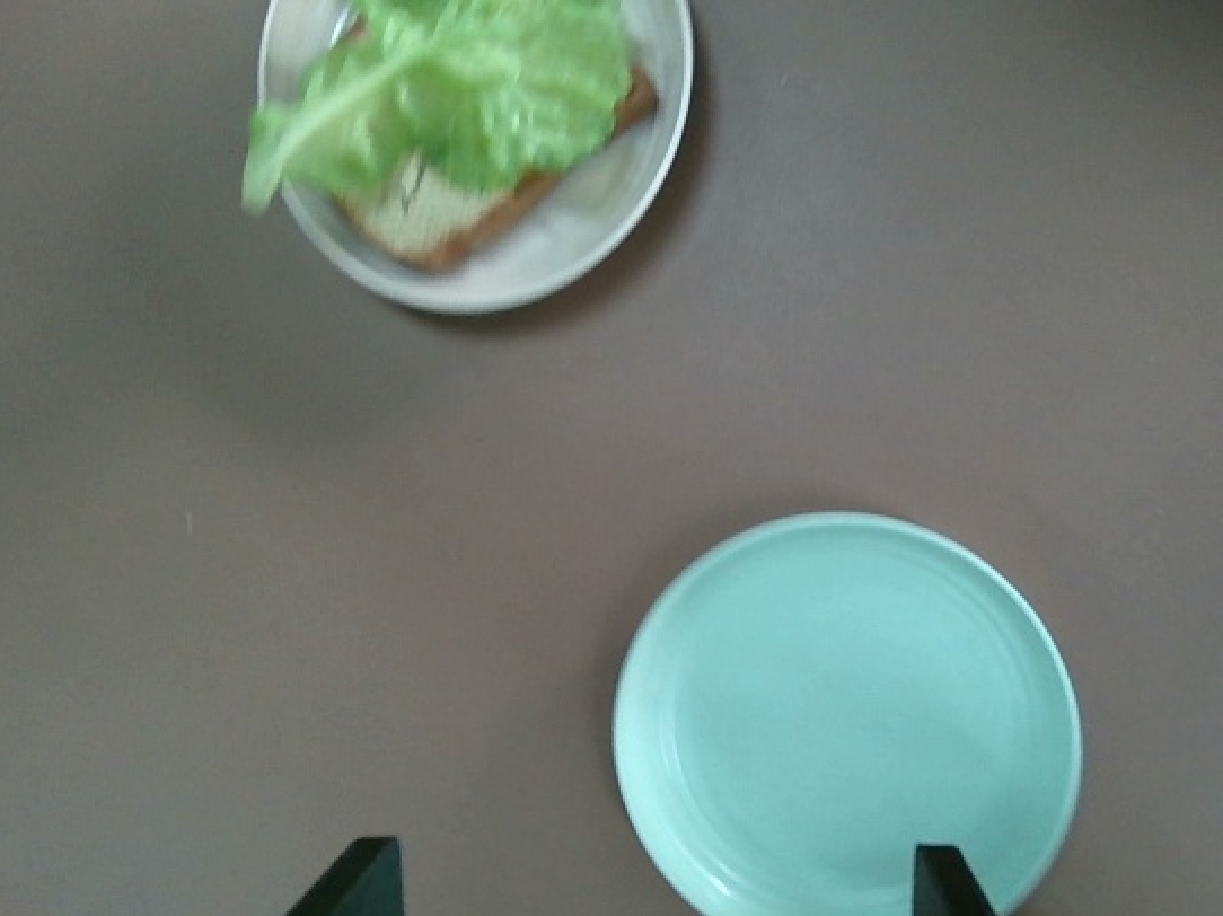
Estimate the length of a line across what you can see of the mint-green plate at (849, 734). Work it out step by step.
Physical size ≈ 20.0 cm
Opposite edges: (641, 843), (1049, 635)
Size in the image = √((1049 − 641)² + (843 − 635)²) = 458 px
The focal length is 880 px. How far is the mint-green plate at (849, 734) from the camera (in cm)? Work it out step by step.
Distance = focal length × physical size / size in the image = 880 × 20.0 / 458 = 38.4 cm
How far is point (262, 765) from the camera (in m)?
0.446
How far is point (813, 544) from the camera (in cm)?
37.5
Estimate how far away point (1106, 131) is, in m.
0.362
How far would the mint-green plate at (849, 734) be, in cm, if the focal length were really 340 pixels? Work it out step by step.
Distance = focal length × physical size / size in the image = 340 × 20.0 / 458 = 14.8 cm
